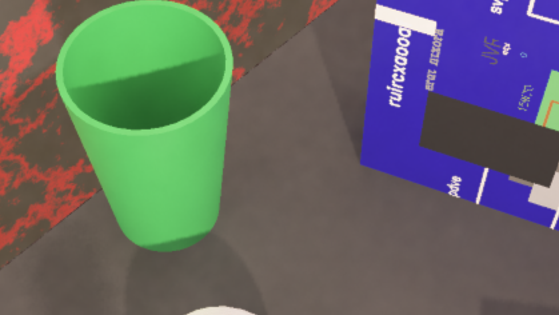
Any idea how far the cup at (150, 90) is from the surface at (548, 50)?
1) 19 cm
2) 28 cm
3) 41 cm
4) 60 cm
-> 1)
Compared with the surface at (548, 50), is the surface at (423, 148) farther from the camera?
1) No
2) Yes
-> 2)
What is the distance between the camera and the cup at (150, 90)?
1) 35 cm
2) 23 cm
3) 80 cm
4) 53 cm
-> 4)
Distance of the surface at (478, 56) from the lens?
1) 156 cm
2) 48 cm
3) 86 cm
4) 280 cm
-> 2)
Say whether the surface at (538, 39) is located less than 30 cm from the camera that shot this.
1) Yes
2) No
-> 2)
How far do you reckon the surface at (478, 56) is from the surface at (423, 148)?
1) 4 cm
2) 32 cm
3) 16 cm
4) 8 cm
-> 4)
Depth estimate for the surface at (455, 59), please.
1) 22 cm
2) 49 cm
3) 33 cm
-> 2)
